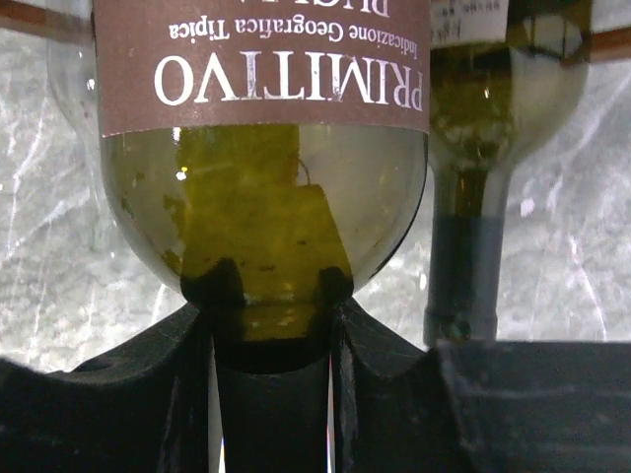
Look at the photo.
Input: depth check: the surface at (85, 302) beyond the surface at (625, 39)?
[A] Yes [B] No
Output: A
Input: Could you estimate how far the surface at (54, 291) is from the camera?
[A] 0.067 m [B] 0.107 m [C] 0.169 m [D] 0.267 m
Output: D
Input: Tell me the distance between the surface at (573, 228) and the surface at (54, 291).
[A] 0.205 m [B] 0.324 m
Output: B
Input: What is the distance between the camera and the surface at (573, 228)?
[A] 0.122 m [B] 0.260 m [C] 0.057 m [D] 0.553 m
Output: B
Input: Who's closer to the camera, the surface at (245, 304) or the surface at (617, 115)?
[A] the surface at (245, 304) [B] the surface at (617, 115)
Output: A
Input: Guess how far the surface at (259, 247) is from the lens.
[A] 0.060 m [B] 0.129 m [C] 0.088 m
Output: C
